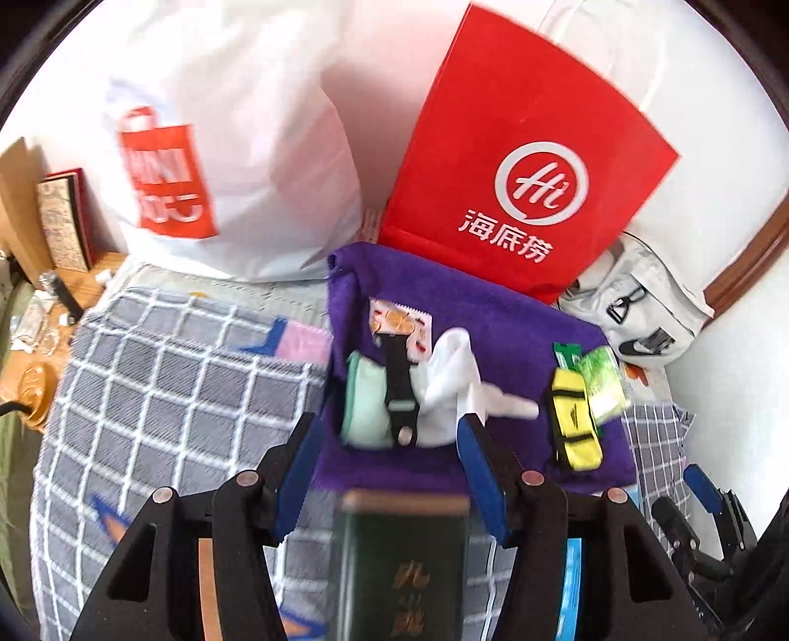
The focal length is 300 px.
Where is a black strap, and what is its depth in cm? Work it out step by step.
Pixel: (401, 401)
Edge pixels: (393, 335), (407, 446)
Size in pixels = √((407 − 393)² + (446 − 335)²) = 112 px
Physical size ≈ 8.9 cm
Depth = focal length × physical size / size in pixels = 300 × 8.9 / 112 = 23.8 cm
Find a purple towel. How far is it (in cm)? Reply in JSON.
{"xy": [513, 330], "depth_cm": 32.1}
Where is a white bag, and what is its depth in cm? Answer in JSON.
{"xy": [231, 176], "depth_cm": 13.5}
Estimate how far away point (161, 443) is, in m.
0.17
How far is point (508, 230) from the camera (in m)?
0.25
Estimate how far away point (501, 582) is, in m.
0.19
